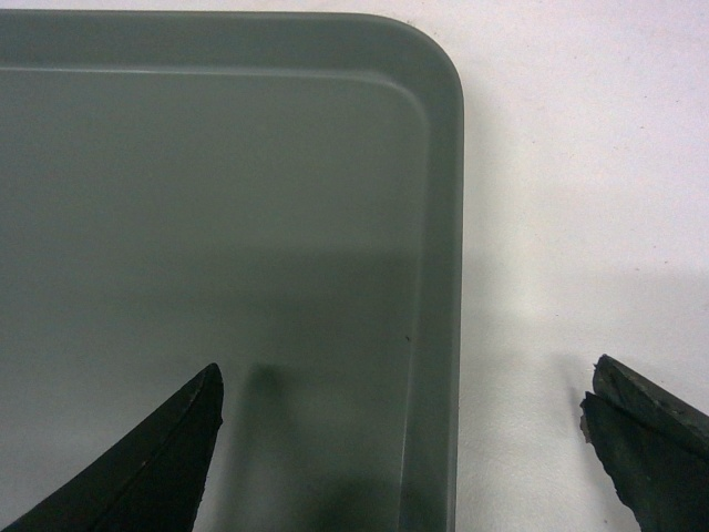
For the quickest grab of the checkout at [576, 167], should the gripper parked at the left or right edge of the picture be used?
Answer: right
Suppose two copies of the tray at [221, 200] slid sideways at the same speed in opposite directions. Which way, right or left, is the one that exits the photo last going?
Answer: right
